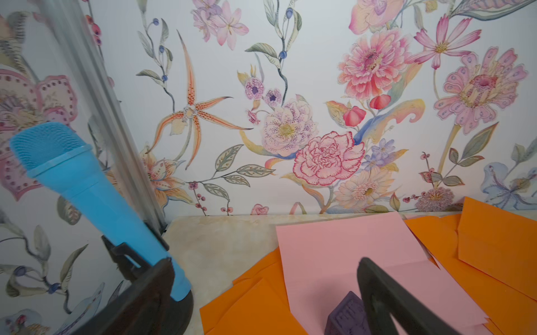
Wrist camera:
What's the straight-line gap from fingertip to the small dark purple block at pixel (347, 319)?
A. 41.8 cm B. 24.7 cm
B
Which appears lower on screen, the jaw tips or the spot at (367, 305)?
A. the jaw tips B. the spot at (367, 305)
B
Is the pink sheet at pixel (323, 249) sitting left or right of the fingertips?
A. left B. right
B
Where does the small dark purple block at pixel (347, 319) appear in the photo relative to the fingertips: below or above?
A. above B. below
B
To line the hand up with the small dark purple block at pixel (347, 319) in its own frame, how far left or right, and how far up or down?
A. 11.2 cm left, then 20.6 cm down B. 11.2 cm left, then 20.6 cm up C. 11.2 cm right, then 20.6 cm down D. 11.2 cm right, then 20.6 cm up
C
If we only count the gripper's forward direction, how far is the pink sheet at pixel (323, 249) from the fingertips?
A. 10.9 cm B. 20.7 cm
B
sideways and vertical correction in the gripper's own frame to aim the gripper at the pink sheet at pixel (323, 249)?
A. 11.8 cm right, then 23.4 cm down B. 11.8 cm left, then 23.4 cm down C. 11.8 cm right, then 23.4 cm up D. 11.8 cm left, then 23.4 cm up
A
